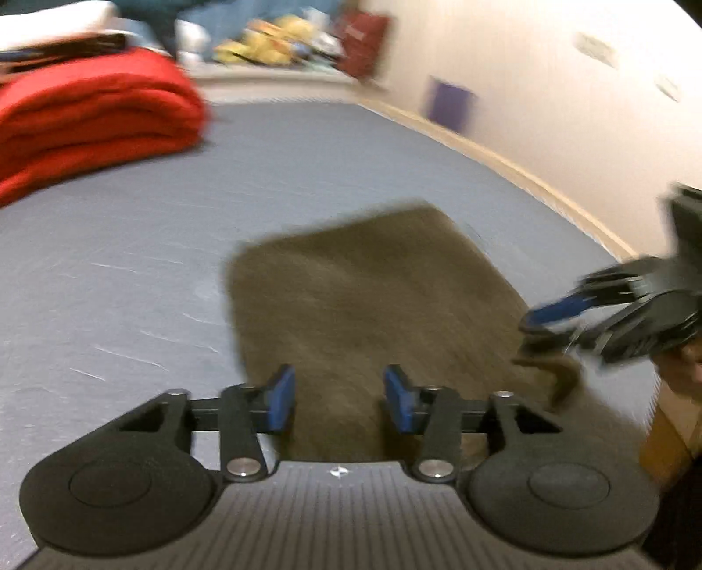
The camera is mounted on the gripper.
**Question:** whether the grey bed @ 132,246 is farther from the viewer than the spot at pixel 471,113
A: No B: Yes
**Answer:** A

**Question:** How far is the spot at pixel 158,317 located from the grey bed @ 132,246?
A: 15 cm B: 34 cm C: 23 cm D: 50 cm
**Answer:** A

**Question:** Is the spot at pixel 111,146 or is the spot at pixel 199,236 the farther one from the camera?
A: the spot at pixel 111,146 B: the spot at pixel 199,236
**Answer:** A

**Question:** Depth estimate for the spot at pixel 69,304, please.
A: 17 cm B: 6 cm C: 28 cm D: 10 cm
**Answer:** C

